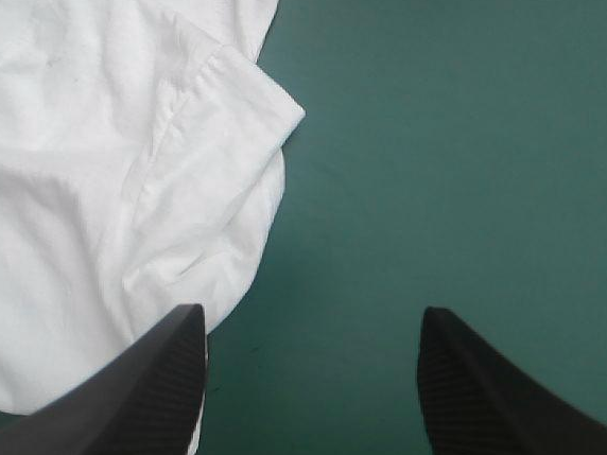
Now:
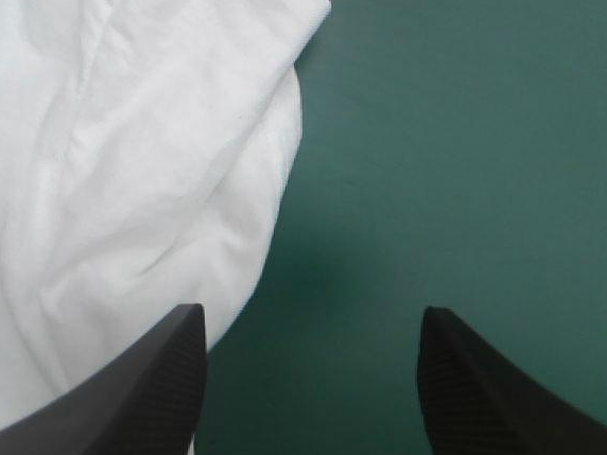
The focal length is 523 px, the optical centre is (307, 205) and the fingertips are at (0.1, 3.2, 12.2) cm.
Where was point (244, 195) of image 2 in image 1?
[246, 227]
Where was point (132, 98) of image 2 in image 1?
[181, 166]
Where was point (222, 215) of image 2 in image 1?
[231, 239]
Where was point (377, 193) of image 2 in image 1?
[336, 229]
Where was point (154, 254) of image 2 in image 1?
[190, 260]
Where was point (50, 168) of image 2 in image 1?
[128, 207]
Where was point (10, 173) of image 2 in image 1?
[105, 209]
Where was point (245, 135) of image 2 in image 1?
[249, 190]
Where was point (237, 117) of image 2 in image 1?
[244, 179]
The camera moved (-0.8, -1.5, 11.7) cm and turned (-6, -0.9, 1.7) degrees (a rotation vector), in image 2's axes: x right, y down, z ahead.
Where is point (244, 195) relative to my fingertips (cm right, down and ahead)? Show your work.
Same point in image 1: (246, 227)
Lens distortion: small
Corrected for the turn = (246, 227) rotated by (6, 0.9, -1.7) degrees = (254, 174)
Parallax in y = 174 - 195 = -21 px
Pixels from centre = 174 - 205 = -31 px
Depth = (focal length * move down - pixels from centre * move ahead) / parallax = (523 * (-1.5) - (-31) * 11.7) / (-21) = (-784.5 - (-362.7)) / (-21) = -421.8 / (-21) = 20.1 cm
Right of the camera = (x - centre x) * depth / focal length = (244 - 307) * 20.1 / 523 = -2.4 cm
Down from the camera = (y - centre y) * depth / focal length = (195 - 205) * 20.1 / 523 = -0.4 cm
From the fingertips = (right, down, depth) - fingertips = (-2.4, -0.4, 20.1) - (0.1, 3.2, 12.2) = (-2.5, -3.6, 7.9) cm
If I closed now, would that point be between the fingertips? no
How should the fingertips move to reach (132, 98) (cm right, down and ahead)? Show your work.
Same point in image 1: (181, 166)
Lens distortion: small
Corrected for the turn = (181, 166) rotated by (6, 0.9, -1.7) degrees = (186, 114)
Parallax in x = 186 - 132 = 54 px
Pixels from centre = 186 - 307 = -121 px
Depth = (focal length * move right - pixels from centre * move ahead) / parallax = (523 * (-0.8) - (-121) * 11.7) / 54 = (-418.4 - (-1415.7)) / 54 = 997.3 / 54 = 18.5 cm
Right of the camera = (x - centre x) * depth / focal length = (132 - 307) * 18.5 / 523 = -6.2 cm
Down from the camera = (y - centre y) * depth / focal length = (98 - 205) * 18.5 / 523 = -3.8 cm
From the fingertips = (right, down, depth) - fingertips = (-6.2, -3.8, 18.5) - (0.1, 3.2, 12.2) = (-6.3, -7.0, 6.3) cm
If I closed now, would that point be between the fingertips? no
